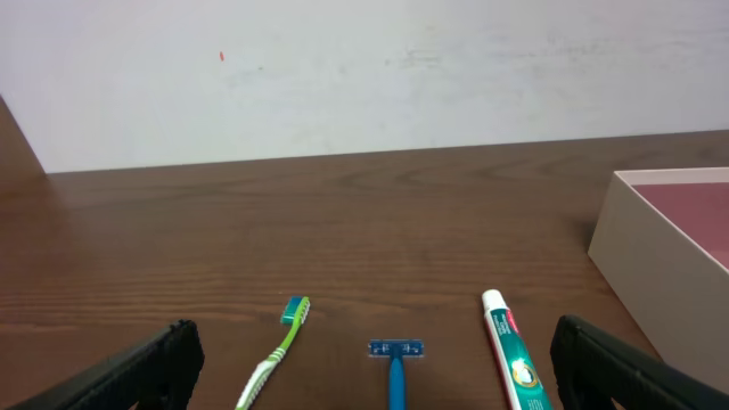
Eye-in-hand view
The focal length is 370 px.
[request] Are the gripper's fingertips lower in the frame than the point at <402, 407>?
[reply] No.
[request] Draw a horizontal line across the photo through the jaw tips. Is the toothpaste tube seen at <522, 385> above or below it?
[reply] Below.
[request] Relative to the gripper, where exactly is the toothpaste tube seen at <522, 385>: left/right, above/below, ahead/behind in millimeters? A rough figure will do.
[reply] Right by 100 mm, down by 135 mm, forward by 90 mm.
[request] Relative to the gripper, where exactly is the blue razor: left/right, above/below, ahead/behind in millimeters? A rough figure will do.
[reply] Right by 22 mm, down by 148 mm, forward by 132 mm.
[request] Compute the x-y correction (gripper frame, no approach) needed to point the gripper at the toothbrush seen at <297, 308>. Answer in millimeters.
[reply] Left by 59 mm, down by 148 mm.
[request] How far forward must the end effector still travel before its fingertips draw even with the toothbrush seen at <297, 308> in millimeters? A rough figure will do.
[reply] 177 mm.
